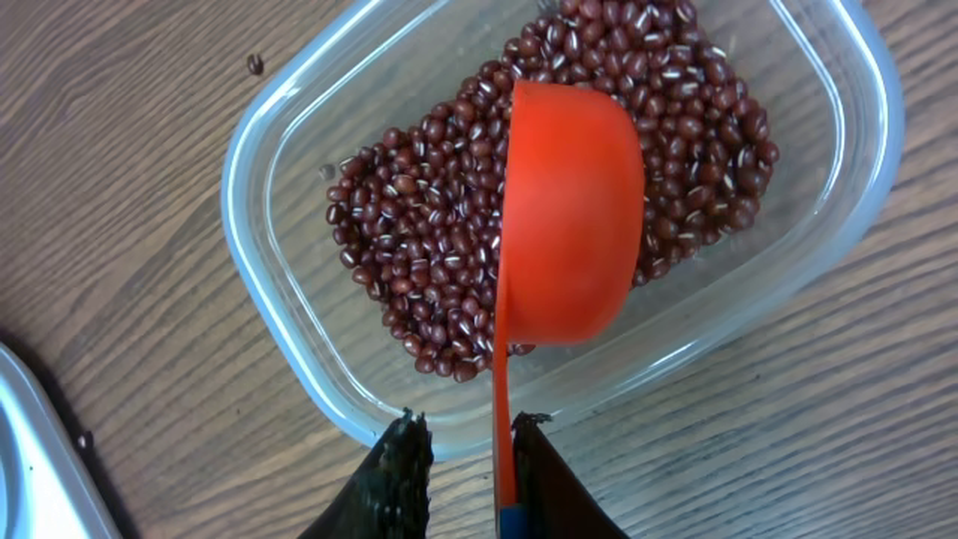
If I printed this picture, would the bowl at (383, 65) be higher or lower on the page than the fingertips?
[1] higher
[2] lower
1

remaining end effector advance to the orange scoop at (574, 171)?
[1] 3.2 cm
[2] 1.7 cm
1

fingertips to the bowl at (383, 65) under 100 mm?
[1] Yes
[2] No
2

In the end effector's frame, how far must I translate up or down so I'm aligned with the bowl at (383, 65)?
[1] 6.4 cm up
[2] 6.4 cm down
1

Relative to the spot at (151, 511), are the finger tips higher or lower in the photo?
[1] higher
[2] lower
1

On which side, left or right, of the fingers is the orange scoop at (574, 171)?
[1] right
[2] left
1

